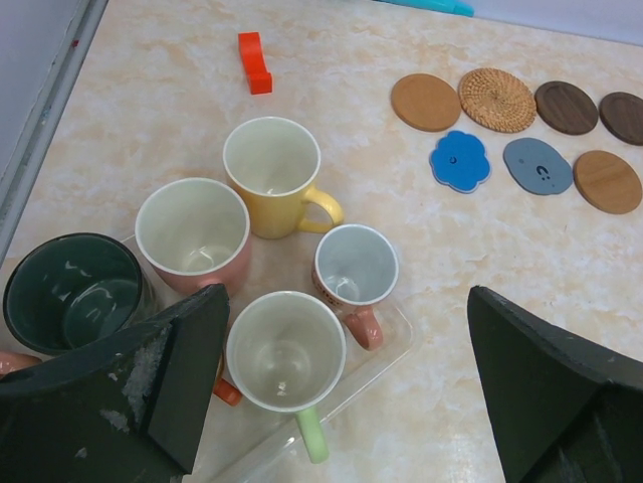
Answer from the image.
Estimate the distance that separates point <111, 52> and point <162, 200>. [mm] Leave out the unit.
296
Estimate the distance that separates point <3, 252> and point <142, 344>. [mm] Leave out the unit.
409
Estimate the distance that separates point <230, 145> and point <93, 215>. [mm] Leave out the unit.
172
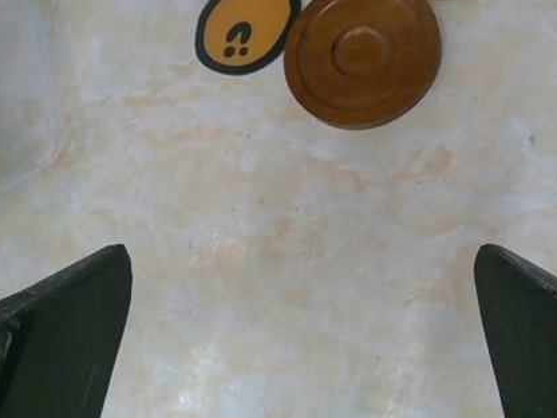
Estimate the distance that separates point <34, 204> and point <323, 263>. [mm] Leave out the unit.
257
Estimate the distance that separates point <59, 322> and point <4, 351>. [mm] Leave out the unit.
18
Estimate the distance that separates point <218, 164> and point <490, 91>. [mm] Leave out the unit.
196
